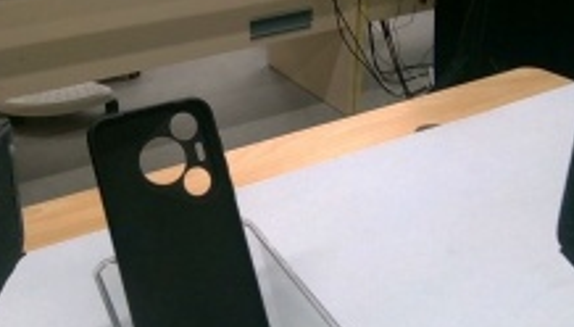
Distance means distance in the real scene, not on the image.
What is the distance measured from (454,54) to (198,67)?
1116mm

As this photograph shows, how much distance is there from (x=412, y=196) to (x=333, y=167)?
7.9 centimetres

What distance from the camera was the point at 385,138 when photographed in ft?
2.115

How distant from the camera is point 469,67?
163.7 centimetres

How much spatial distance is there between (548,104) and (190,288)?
1.622ft

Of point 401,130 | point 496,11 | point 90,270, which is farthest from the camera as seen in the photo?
point 496,11

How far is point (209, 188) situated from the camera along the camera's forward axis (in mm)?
357

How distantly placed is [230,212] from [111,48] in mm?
1235

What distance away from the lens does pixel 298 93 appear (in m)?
2.158

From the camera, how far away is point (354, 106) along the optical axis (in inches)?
78.22

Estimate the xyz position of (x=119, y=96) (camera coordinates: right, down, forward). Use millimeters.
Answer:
(-648, -258, 2145)

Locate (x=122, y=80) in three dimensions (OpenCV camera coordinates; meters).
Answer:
(-0.675, -0.338, 2.267)

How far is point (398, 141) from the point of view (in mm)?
594

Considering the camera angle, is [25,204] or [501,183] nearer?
[501,183]

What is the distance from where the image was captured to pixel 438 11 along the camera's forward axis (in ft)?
5.278

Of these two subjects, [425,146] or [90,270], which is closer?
[90,270]

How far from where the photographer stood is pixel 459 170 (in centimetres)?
55.2

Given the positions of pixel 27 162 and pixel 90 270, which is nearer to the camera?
pixel 90 270

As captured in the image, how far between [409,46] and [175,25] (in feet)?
3.578

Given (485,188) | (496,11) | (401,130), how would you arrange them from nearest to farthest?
(485,188), (401,130), (496,11)

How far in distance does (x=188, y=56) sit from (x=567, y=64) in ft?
3.318

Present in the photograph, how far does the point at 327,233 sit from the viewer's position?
0.472 metres

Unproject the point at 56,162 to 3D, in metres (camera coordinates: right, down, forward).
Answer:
(-0.731, -0.002, 1.754)
